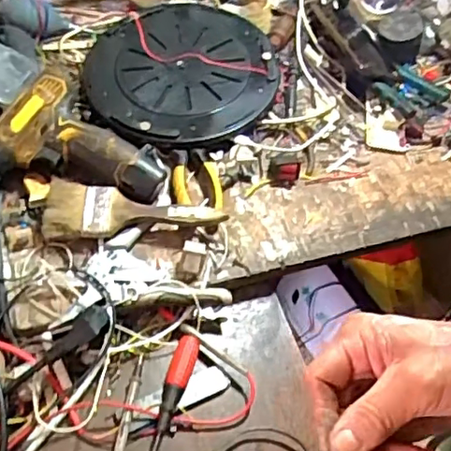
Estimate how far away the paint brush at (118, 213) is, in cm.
62.4
